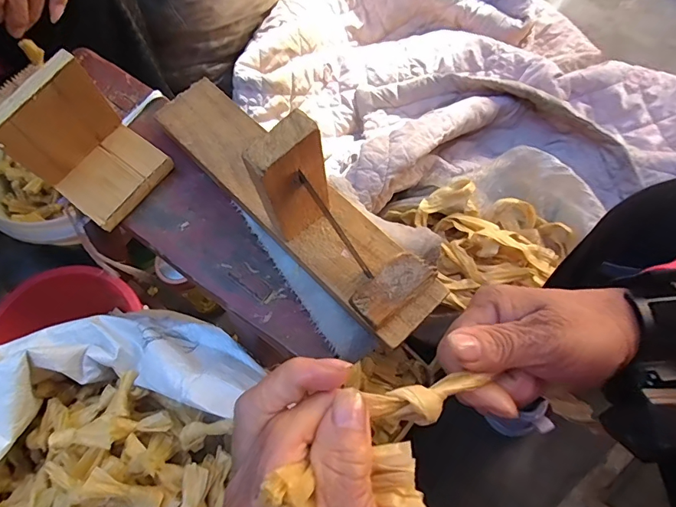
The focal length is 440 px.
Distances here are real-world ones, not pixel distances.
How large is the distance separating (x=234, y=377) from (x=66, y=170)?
0.734ft

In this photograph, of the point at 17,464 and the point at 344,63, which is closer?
the point at 17,464

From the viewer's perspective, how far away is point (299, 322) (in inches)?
12.70

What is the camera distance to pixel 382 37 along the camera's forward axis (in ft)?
3.121

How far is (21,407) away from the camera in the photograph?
0.319 m

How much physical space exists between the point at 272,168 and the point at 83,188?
0.206m

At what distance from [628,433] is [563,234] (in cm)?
49.1

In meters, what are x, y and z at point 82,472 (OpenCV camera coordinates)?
(-0.193, 0.165, 0.314)

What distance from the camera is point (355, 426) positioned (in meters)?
0.183

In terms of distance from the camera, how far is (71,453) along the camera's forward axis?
1.049ft

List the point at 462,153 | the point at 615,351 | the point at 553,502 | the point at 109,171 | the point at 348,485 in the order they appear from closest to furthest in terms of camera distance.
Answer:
the point at 348,485 < the point at 615,351 < the point at 109,171 < the point at 553,502 < the point at 462,153

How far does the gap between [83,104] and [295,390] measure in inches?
11.53

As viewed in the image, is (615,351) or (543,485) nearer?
(615,351)

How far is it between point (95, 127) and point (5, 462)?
0.303m

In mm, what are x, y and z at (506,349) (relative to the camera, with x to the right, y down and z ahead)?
(83, 48, 225)

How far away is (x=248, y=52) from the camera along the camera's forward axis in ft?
2.543

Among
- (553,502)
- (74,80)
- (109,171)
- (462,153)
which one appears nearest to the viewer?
(74,80)

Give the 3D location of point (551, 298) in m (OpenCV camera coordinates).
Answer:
(0.113, 0.024, 0.245)

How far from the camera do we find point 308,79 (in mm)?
807

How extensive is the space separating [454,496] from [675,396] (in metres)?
0.499

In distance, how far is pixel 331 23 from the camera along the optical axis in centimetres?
90.1

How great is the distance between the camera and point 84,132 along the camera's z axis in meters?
0.348

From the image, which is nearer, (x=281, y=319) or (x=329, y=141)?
(x=281, y=319)
